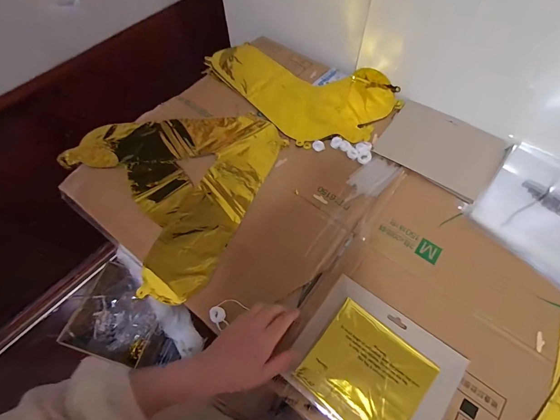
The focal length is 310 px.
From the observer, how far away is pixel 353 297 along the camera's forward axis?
1.487 feet

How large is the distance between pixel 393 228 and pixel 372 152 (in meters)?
0.16

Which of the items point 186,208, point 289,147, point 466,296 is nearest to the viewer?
point 466,296

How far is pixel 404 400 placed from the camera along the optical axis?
0.39m

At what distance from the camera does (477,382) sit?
15.74 inches

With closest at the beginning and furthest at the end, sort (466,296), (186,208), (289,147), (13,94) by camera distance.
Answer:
(466,296) → (186,208) → (289,147) → (13,94)

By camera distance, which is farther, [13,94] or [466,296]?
[13,94]

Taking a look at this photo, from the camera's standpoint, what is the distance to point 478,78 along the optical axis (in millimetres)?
578

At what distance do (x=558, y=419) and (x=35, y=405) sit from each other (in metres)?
0.60

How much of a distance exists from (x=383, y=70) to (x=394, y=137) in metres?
0.16

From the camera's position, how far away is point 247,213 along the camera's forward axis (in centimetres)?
52.2

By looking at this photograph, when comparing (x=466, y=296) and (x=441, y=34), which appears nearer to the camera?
(x=466, y=296)

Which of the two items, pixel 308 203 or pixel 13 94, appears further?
pixel 13 94

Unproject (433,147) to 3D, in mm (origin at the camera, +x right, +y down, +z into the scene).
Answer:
(297, -122, 592)

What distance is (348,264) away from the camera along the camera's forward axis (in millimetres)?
477

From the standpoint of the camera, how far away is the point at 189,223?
1.690 ft

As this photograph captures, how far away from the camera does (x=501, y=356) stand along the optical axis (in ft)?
1.35

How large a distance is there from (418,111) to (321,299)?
449 millimetres

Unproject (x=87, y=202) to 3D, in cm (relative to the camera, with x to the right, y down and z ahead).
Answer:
(-36.4, -1.3, 58.1)

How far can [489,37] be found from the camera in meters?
0.54

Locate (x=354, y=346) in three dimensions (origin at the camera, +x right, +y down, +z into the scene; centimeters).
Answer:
(10.1, 18.4, 41.8)

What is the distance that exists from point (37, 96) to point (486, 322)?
105.4cm

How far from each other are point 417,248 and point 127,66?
0.95 meters
